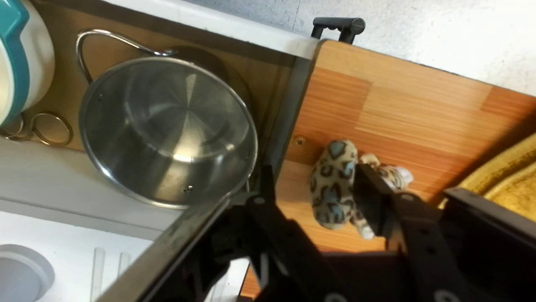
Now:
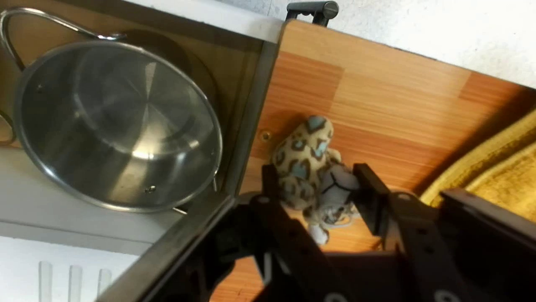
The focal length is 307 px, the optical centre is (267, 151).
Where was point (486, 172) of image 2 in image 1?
[507, 179]
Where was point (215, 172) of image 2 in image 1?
[249, 174]
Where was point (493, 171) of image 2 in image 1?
[514, 178]
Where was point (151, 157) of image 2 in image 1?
[190, 159]
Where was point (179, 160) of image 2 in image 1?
[217, 162]
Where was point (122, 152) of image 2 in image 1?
[164, 155]
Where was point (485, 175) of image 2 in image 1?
[506, 182]
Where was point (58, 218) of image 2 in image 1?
[111, 212]
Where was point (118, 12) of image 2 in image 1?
[167, 30]
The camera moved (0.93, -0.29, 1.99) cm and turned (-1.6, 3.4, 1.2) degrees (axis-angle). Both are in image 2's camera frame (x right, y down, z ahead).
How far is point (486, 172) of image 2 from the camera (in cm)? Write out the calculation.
In image 1: (507, 179)
Lens distortion: small
With the camera's turn undone = (507, 179) rotated by (1.6, -3.4, -1.2) degrees = (479, 165)
Parallax in x = 479 − 486 = -7 px, too small to triangulate
Estimated depth ≈ 17.4 cm
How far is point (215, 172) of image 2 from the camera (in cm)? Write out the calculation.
In image 1: (249, 174)
Lens distortion: small
With the camera's turn undone = (249, 174) rotated by (1.6, -3.4, -1.2) degrees = (231, 166)
Parallax in x = 231 − 215 = 16 px
Pixels from centre = 231 − 267 = -36 px
Depth = (focal length × move right − pixels from centre × move ahead) / parallax = (307 × 0.93 − (-36) × 1.99) / 16 = (285.51 − (-71.64)) / 16 = 357.15 / 16 = 22.3 cm
